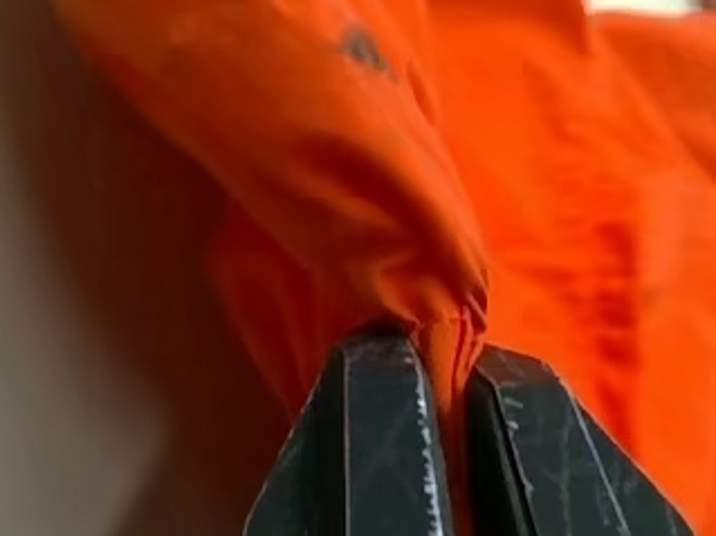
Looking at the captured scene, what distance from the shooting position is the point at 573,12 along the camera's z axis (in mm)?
215

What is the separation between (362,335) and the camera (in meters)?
0.09

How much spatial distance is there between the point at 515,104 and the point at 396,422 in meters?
0.14

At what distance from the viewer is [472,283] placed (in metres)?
0.09

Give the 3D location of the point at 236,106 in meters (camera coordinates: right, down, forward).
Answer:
(-0.012, -0.017, 0.092)

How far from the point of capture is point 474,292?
8.8cm

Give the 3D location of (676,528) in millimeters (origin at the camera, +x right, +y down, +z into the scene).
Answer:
(24, 19, 65)

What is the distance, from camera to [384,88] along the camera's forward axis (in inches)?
3.58

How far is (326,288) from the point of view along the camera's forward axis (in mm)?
93

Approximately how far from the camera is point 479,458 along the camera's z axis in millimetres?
75

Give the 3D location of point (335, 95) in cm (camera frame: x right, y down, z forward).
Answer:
(-0.2, -1.7, 8.9)

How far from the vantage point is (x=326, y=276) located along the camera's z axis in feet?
0.30

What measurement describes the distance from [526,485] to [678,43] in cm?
24.0

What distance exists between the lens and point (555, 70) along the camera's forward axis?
0.680 feet

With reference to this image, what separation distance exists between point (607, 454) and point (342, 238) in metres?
0.03
